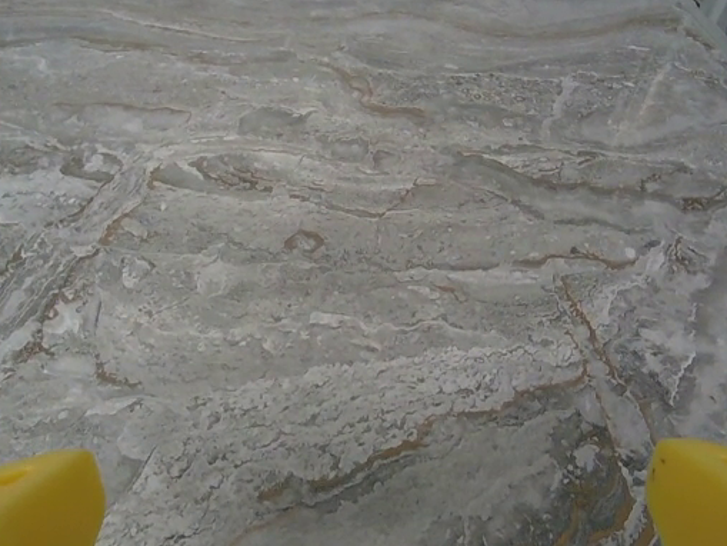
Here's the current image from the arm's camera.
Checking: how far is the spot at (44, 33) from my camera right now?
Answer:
About 30.9 cm.
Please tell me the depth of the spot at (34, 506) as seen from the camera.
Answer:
It's roughly 7.8 cm from the lens.
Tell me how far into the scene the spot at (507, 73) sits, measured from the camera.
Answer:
Depth: 28.7 cm.
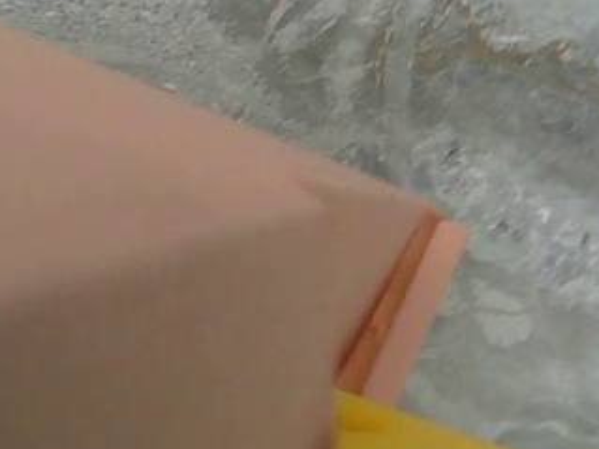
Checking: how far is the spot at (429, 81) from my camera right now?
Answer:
About 19.9 cm.
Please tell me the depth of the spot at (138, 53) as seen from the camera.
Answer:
It's roughly 20.7 cm from the lens.
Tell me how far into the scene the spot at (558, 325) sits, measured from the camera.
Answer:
Depth: 17.6 cm.
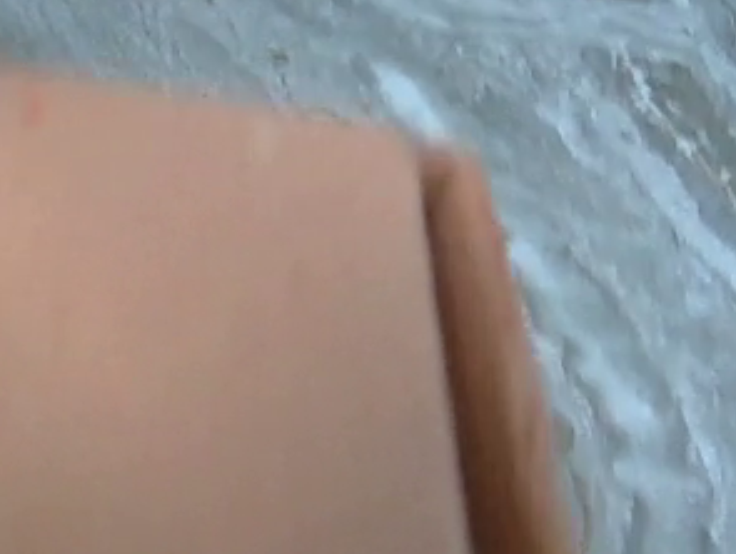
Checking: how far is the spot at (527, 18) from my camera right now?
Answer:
About 29.6 cm.
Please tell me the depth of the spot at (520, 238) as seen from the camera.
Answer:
It's roughly 21.8 cm from the lens.
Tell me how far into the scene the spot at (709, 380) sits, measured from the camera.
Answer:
Depth: 20.2 cm.
